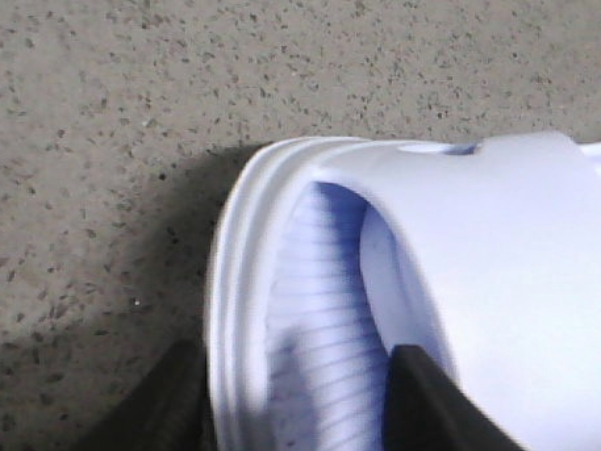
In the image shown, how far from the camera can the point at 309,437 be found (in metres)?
0.136

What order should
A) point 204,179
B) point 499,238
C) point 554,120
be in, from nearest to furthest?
point 499,238 → point 204,179 → point 554,120

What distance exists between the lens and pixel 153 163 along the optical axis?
173 millimetres

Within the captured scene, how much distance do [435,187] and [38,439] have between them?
0.353 ft

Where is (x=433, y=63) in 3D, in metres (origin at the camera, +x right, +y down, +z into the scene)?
(0.053, -0.065, 0.257)

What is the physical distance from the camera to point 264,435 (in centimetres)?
12.1

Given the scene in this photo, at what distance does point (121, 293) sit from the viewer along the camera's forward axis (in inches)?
6.20

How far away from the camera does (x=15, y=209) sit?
0.149 metres

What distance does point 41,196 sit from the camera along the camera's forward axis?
0.153 metres

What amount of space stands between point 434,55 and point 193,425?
0.654ft

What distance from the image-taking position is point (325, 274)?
162 millimetres

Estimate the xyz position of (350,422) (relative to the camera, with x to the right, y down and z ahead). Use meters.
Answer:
(0.011, 0.044, 0.148)

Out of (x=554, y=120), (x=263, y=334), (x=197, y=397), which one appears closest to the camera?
(x=197, y=397)

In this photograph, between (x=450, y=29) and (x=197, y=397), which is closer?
(x=197, y=397)

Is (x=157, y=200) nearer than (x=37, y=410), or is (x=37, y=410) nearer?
(x=37, y=410)

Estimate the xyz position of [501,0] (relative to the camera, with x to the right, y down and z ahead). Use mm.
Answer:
(94, -105, 303)

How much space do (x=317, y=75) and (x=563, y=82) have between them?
0.509 ft

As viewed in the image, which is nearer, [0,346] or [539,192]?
[0,346]

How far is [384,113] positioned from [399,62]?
2.7 cm

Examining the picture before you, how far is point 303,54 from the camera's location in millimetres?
217

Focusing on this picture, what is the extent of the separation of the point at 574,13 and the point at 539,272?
236 millimetres

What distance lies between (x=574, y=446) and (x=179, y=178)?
0.120m

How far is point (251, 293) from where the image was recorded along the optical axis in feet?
0.425
